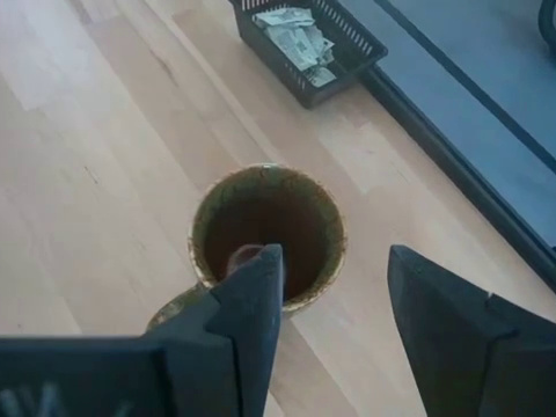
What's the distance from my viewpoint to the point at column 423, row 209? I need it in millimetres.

392 millimetres

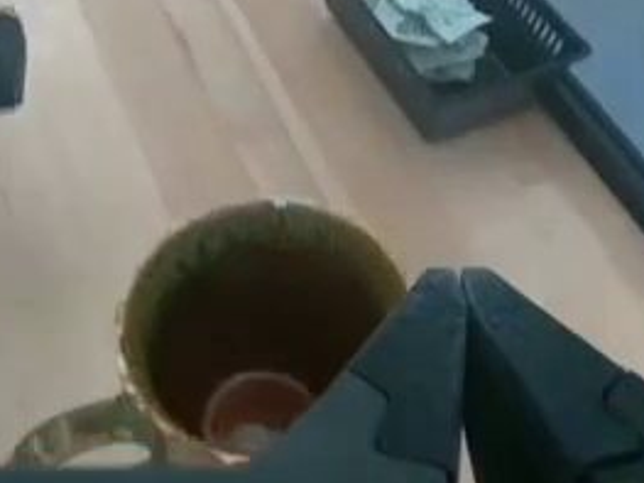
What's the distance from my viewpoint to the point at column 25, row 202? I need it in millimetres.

418 millimetres

